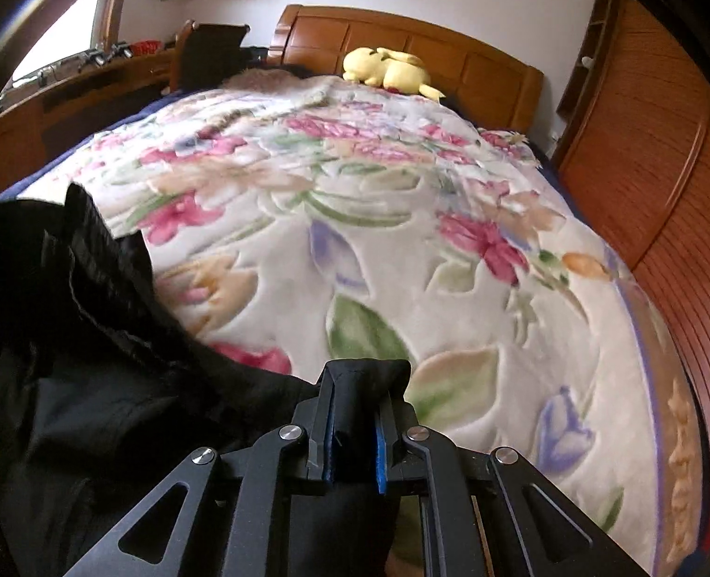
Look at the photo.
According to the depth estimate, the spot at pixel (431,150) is fifty-eight centimetres from the camera.
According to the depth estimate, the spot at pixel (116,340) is fourteen centimetres from the camera.
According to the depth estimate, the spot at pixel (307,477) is six centimetres from the camera.
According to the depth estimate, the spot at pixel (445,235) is thirty-one centimetres from the camera.
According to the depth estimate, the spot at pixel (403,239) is twenty-eight centimetres from the camera.
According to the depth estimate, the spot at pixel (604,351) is twenty-two centimetres from the camera.
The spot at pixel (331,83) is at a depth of ninety-seven centimetres.
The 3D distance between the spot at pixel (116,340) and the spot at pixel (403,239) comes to twenty-six centimetres.
